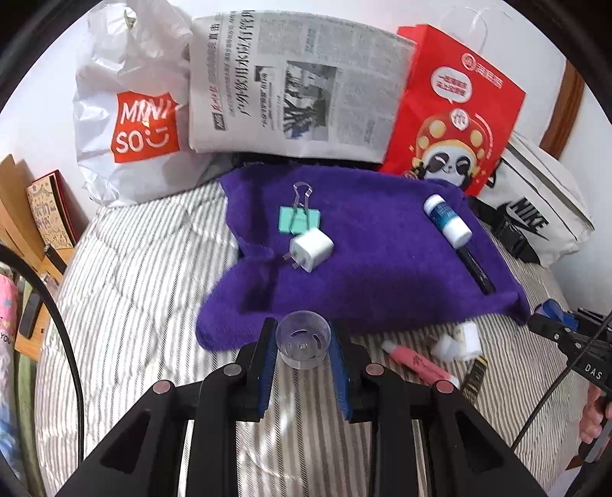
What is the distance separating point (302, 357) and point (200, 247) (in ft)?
0.572

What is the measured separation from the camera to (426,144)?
27.8 cm

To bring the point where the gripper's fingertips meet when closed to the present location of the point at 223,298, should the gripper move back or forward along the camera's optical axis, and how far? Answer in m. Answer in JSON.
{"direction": "forward", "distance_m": 0.029}

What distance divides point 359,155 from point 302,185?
0.094 meters

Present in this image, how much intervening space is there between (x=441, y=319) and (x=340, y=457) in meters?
0.145

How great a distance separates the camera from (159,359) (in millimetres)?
158

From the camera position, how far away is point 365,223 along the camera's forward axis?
277 millimetres

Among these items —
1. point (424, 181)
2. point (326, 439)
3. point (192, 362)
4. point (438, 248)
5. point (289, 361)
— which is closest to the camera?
point (289, 361)

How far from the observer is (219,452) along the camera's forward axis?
4.1cm

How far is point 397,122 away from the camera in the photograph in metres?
0.261

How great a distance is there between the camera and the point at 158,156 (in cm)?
20.5

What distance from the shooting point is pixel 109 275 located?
19.6cm

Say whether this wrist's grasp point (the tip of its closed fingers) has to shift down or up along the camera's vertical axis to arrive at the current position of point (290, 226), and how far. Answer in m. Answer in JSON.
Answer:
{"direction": "up", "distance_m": 0.075}

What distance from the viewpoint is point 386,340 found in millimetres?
192

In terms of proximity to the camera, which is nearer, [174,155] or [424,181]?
[174,155]

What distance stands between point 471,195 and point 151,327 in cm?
52.7

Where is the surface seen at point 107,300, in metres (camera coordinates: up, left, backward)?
(-0.036, 0.200, -0.177)

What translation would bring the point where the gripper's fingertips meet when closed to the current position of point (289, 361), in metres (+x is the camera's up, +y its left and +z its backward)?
(-0.016, 0.006, 0.014)

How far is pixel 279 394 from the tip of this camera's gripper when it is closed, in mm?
70

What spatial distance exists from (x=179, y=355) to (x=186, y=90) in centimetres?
23.8

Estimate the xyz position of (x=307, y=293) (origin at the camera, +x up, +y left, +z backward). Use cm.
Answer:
(-2.5, -0.5, -20.9)

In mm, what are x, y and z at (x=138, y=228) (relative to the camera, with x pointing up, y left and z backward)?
(45, 203, -237)

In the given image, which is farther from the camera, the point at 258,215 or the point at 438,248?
the point at 438,248

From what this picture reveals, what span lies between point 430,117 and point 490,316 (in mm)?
279

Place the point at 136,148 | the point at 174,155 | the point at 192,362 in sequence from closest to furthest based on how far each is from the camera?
1. the point at 192,362
2. the point at 136,148
3. the point at 174,155

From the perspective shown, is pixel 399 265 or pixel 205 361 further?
pixel 399 265

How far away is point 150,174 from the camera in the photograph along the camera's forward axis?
0.223 m
